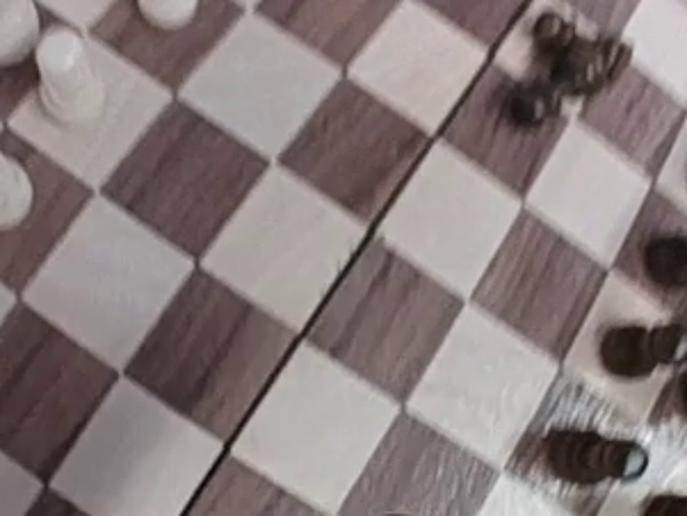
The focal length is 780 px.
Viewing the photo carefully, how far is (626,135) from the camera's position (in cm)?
20.8

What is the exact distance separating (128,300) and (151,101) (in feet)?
0.16

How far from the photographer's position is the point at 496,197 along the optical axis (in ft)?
0.64

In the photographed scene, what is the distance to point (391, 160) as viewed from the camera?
0.19 m

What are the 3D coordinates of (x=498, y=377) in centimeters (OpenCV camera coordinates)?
(3.8, 2.9, 18.6)

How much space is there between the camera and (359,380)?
0.18 m

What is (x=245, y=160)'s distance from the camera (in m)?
0.18

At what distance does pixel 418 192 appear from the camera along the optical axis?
0.628 ft

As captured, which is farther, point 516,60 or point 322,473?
point 516,60

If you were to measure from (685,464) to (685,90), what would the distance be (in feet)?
0.36

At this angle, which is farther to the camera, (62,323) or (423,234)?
(423,234)

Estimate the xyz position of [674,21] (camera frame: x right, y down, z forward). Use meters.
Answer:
(0.103, -0.075, 0.221)

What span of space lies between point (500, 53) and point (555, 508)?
12.1 centimetres

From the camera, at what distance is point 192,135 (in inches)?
7.22

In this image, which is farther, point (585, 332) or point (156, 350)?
point (585, 332)

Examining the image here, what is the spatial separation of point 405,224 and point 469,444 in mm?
55

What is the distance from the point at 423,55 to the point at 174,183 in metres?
0.07

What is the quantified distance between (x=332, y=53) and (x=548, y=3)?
0.222 feet

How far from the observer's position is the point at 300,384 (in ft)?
0.58

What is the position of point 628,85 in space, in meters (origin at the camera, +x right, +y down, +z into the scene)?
(0.082, -0.050, 0.212)

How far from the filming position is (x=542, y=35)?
200 millimetres
